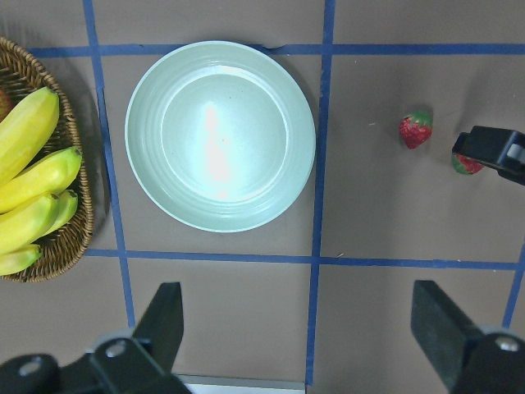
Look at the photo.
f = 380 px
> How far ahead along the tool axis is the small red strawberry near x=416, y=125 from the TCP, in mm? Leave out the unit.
234
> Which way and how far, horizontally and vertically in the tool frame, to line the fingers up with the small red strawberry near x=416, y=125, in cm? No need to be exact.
right: 13 and up: 6
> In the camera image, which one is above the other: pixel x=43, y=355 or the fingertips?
the fingertips
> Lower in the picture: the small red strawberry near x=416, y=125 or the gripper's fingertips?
the gripper's fingertips
